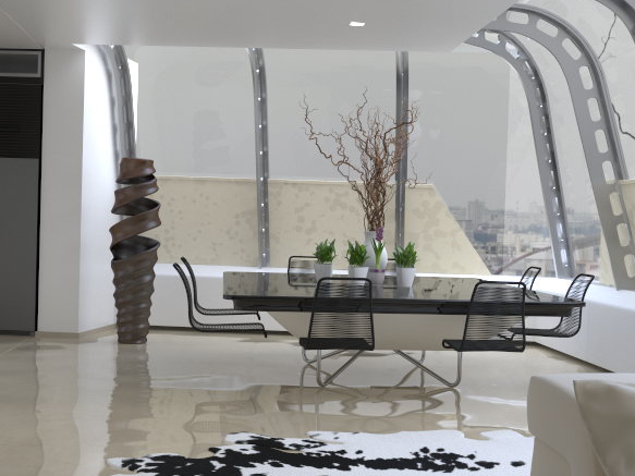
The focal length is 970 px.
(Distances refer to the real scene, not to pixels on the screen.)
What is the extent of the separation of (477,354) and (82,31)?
480 centimetres

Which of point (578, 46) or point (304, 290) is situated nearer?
point (304, 290)

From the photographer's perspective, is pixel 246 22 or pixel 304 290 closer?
pixel 304 290

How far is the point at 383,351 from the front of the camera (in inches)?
376

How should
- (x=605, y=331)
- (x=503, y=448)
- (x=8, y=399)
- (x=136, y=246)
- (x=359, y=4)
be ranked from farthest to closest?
(x=136, y=246) > (x=605, y=331) > (x=359, y=4) > (x=8, y=399) > (x=503, y=448)

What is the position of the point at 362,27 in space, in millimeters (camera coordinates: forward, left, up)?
(8154, -379, 1768)

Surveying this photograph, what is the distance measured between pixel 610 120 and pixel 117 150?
537 centimetres

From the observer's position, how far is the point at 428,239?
35.5 ft

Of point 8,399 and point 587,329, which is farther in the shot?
point 587,329

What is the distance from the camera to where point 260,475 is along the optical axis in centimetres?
469

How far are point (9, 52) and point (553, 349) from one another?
637cm

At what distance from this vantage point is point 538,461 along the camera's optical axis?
2552 mm

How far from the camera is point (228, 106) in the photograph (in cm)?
1079

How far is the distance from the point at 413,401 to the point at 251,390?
1.21 m

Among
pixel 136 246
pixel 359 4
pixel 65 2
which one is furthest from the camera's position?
pixel 136 246

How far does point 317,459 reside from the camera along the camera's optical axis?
5042 millimetres

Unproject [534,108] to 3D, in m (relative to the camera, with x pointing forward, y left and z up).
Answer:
(10.08, -2.29, 1.37)

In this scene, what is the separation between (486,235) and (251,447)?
6.04 m

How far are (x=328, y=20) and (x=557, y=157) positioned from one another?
11.7 ft

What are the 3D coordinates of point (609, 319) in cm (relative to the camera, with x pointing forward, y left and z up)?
(824, -254, -71)

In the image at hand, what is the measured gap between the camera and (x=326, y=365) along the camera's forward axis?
8.50 m

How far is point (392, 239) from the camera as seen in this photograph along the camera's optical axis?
35.7ft

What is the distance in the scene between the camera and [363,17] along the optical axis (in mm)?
7767
